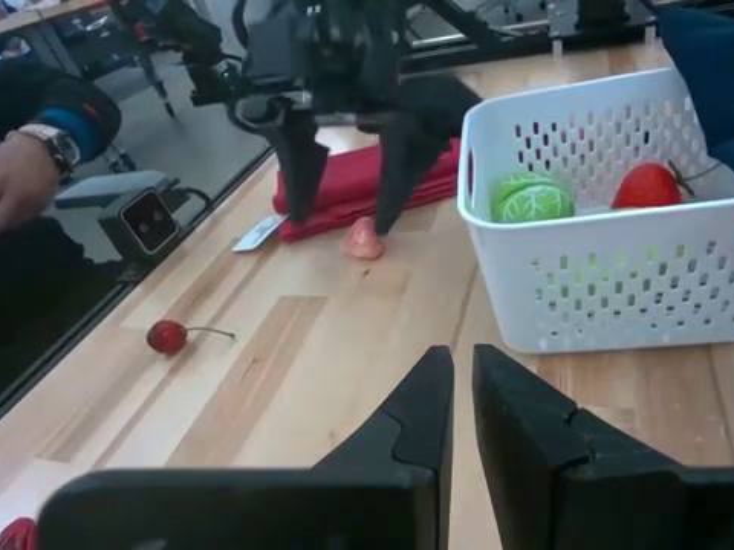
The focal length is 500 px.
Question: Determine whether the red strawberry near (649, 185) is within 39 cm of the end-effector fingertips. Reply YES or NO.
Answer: YES

